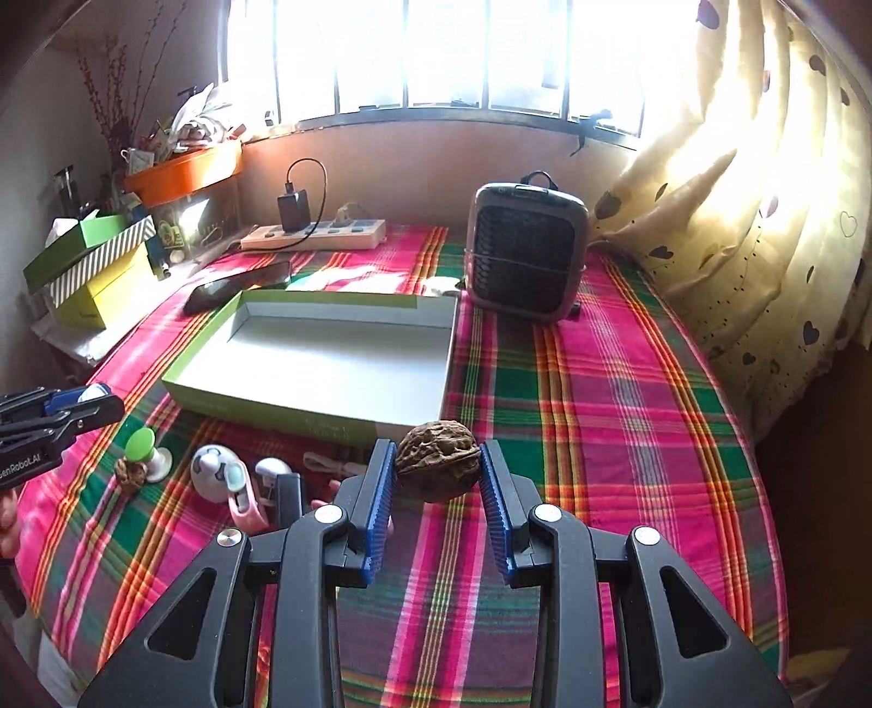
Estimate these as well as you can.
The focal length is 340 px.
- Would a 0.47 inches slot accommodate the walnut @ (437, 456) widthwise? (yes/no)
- No.
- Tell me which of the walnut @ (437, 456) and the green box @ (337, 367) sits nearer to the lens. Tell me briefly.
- The walnut is closest.
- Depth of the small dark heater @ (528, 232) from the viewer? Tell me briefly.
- The small dark heater @ (528, 232) sits about 11.0 inches away.
